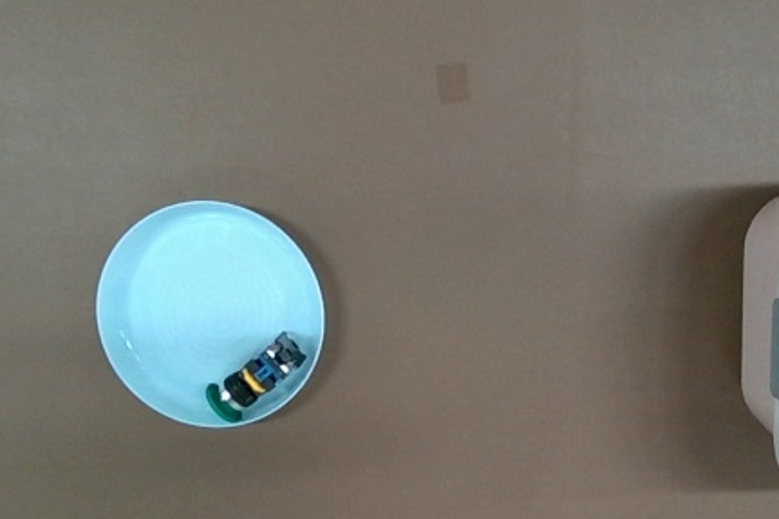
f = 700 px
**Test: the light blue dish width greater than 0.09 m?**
yes

